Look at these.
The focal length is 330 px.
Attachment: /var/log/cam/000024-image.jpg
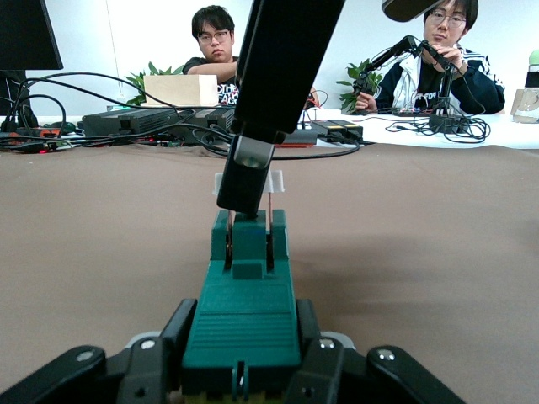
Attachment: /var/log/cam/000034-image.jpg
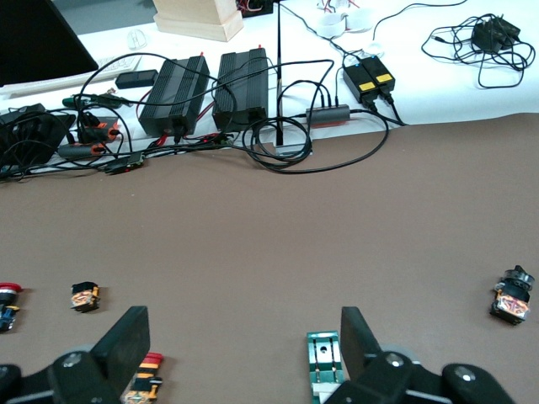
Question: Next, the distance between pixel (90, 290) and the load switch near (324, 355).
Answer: I get 39.8 centimeters.

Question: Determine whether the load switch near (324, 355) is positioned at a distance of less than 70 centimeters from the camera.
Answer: yes

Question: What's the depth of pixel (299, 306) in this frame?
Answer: The depth is 50.1 centimeters.

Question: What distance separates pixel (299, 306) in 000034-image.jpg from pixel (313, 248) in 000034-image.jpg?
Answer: Somewhere around 10.1 centimeters.

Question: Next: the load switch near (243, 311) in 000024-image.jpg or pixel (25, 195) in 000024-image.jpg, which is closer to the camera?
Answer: I'd say the load switch near (243, 311) in 000024-image.jpg.

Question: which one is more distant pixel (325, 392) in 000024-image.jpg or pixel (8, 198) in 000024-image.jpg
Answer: Pixel (8, 198) in 000024-image.jpg, by depth.

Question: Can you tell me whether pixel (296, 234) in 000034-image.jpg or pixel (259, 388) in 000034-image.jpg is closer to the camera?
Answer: Pixel (259, 388) in 000034-image.jpg is nearer.

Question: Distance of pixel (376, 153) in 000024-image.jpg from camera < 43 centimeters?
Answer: no

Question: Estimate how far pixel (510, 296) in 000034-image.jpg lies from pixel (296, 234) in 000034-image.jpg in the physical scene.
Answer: They're about 31.9 centimeters apart.

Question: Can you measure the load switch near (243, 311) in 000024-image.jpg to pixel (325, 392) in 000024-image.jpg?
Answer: Looks like 5.9 centimeters.

